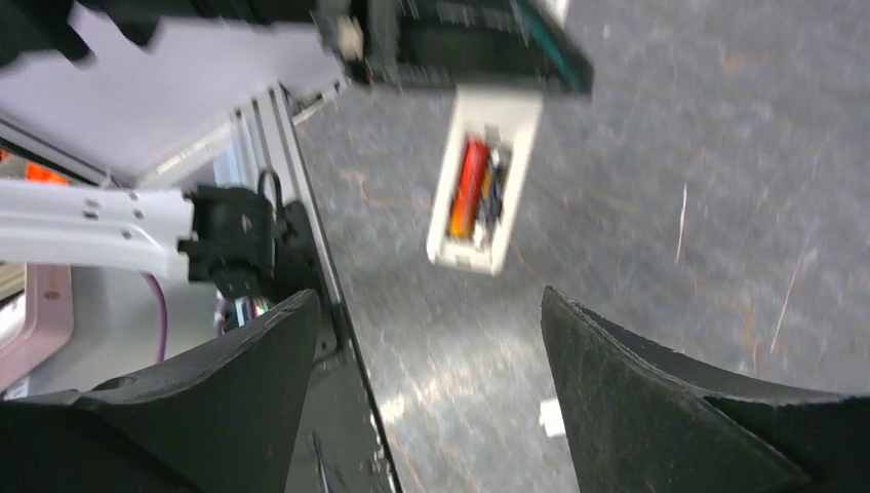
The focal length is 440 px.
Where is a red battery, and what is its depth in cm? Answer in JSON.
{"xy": [463, 211], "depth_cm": 19.2}
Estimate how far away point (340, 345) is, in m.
0.444
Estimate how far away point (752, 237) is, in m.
0.348
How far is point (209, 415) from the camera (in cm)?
7.7
